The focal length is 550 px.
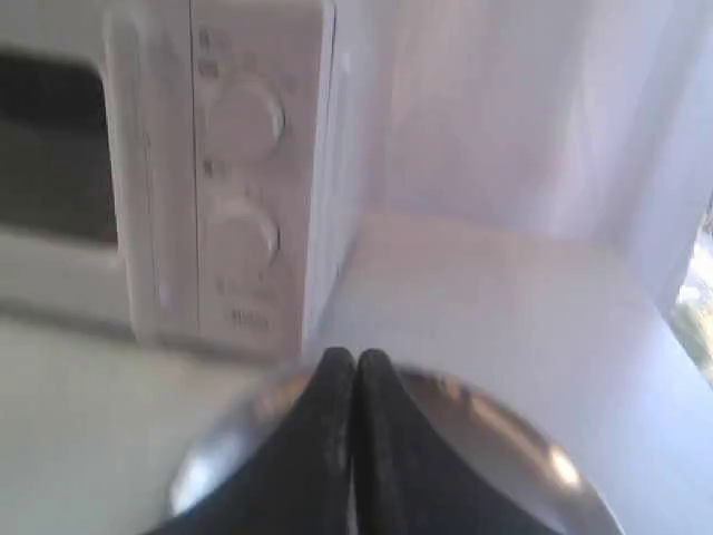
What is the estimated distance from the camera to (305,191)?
36.9 centimetres

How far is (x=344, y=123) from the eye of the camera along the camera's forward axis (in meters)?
0.439

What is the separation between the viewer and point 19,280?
44.1 centimetres

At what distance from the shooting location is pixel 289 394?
341 mm

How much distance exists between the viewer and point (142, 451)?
360mm

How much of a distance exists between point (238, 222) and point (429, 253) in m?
0.346

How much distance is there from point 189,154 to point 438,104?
1.588 feet

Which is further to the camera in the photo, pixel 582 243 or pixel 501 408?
pixel 582 243

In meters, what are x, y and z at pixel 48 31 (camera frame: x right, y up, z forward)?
(-0.193, 0.135, 0.349)

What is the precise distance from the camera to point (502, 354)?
1.616 feet

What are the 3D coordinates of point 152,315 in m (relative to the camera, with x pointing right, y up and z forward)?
(-0.150, -0.052, 0.407)

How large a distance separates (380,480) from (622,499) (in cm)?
35.9

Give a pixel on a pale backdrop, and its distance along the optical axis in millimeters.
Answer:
(501, 112), 769 millimeters

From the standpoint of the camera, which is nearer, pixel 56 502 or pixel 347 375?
pixel 347 375

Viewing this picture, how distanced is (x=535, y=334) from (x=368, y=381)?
1.525 ft

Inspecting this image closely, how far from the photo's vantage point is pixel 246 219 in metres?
0.368

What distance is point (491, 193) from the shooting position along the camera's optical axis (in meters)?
0.823

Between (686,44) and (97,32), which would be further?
(686,44)
